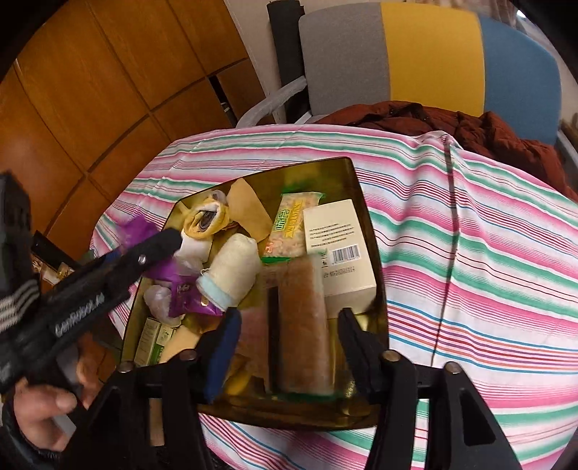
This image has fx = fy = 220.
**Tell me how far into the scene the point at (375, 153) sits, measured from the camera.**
That's 31.6 centimeters.

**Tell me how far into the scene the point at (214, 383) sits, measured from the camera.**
That's 6.7 centimeters.

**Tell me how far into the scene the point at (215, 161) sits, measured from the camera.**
That's 47.0 centimeters.

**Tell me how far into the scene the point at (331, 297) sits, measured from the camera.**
That's 16.0 centimeters.

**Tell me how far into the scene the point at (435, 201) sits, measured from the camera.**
That's 23.4 centimeters.

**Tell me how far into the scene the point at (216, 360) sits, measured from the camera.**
That's 7.5 centimeters.

